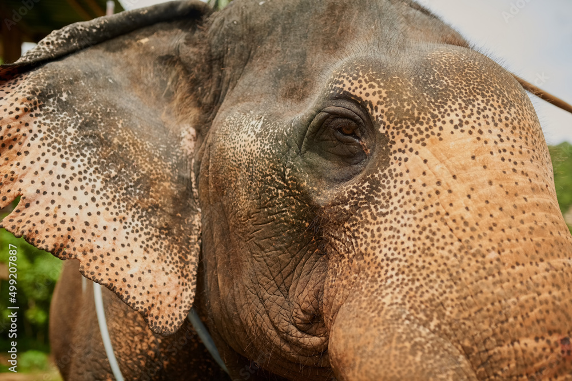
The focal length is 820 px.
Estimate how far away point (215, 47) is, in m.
1.965
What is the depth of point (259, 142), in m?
1.745
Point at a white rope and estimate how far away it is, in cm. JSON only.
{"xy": [205, 337], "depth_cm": 200.7}
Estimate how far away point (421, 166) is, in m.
1.544
